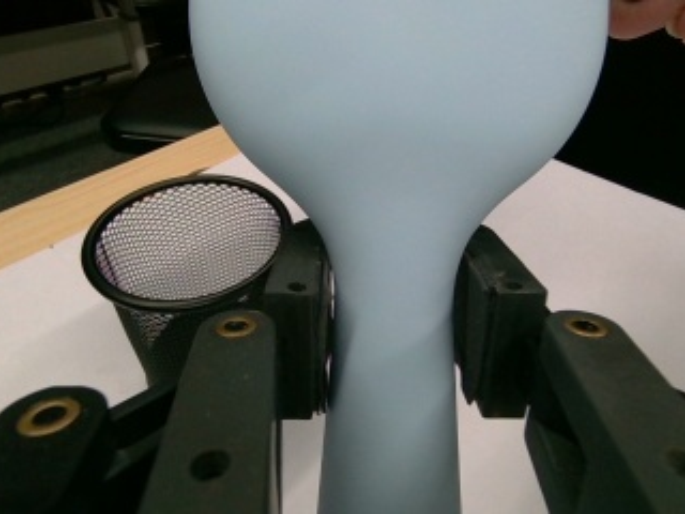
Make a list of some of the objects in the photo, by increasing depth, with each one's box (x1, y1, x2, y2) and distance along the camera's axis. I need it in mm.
- black mesh pen holder: [81, 173, 291, 386]; 255 mm
- black office chair: [101, 0, 218, 154]; 981 mm

